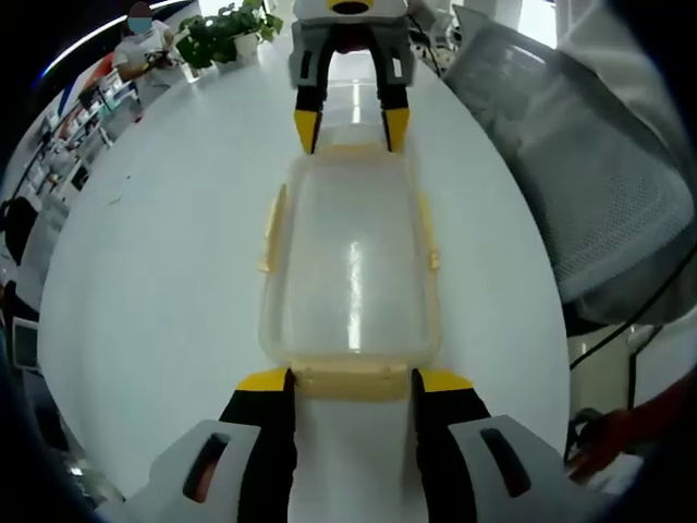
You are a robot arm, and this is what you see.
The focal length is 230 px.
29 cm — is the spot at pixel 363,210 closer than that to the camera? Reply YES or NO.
YES

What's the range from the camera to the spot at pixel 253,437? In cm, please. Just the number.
5.0

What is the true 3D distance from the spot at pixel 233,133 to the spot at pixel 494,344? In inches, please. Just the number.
14.5

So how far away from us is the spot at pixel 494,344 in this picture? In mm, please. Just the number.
126

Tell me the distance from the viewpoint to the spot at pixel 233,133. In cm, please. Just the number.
24.9

